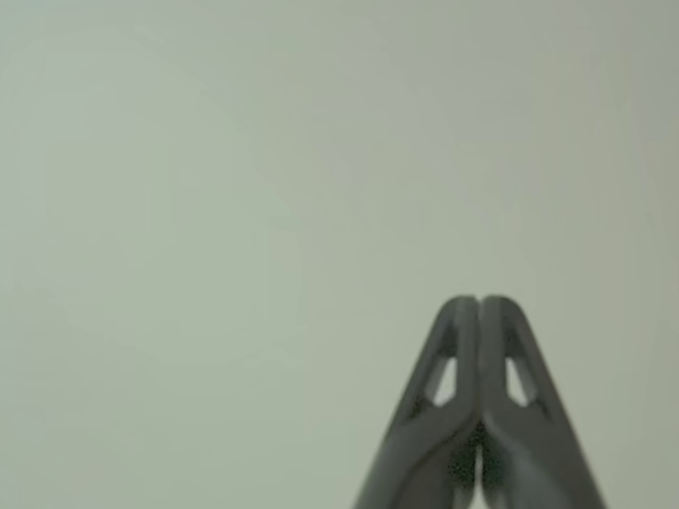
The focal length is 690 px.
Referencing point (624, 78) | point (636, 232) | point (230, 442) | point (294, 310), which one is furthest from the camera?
point (230, 442)

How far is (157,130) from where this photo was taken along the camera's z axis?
0.688 m

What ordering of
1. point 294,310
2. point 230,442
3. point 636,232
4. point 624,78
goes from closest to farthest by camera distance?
point 624,78
point 636,232
point 294,310
point 230,442

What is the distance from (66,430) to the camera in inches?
33.56

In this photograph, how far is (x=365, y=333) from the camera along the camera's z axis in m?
0.743

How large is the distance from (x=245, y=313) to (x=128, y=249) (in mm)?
130

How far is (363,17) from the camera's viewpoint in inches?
24.19

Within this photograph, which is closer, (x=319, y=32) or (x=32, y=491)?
(x=319, y=32)

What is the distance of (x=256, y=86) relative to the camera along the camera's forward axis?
65.6 cm

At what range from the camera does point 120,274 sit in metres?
0.757

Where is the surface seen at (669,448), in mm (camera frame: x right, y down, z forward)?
(389, 232, 744)

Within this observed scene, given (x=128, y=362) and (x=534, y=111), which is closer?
(x=534, y=111)

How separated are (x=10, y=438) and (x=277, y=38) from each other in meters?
0.570

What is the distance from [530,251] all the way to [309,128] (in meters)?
0.247

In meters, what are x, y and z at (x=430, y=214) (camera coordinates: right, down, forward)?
(0.090, -0.040, 0.677)

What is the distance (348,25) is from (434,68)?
84 millimetres

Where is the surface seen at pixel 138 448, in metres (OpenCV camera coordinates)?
(-0.231, 0.228, 0.849)

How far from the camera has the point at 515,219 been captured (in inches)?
26.10

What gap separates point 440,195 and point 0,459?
24.36 inches

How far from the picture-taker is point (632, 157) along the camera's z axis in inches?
24.37

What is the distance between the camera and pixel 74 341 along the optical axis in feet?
2.626

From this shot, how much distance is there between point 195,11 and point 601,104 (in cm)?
37.2

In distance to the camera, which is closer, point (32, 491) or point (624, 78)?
point (624, 78)
